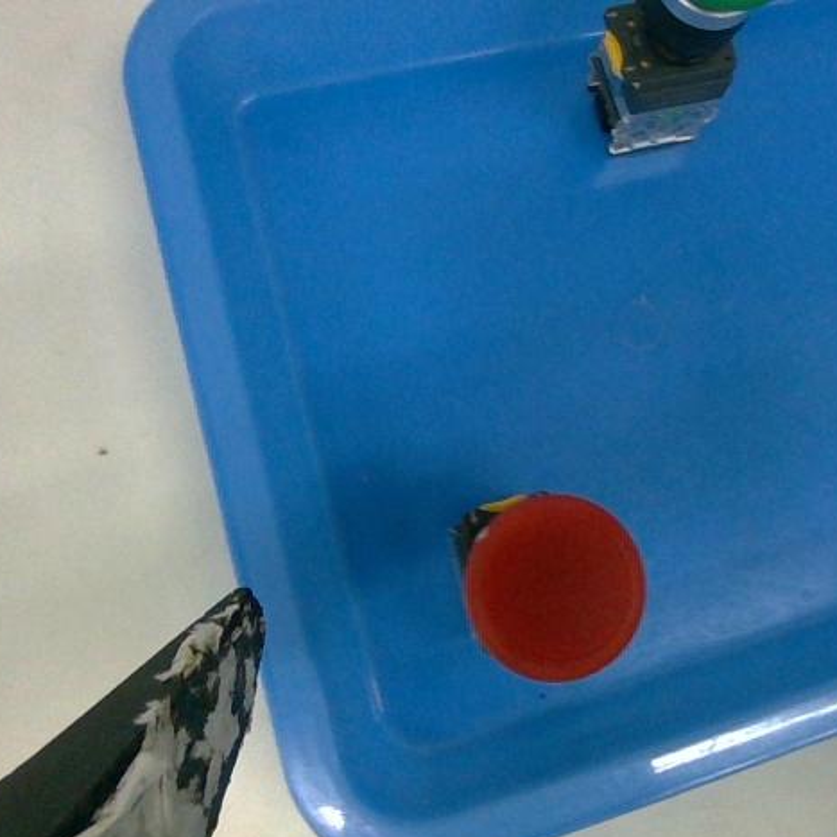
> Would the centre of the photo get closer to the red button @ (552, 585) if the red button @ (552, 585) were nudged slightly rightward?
no
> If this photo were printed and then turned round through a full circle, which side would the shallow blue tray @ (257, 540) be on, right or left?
left
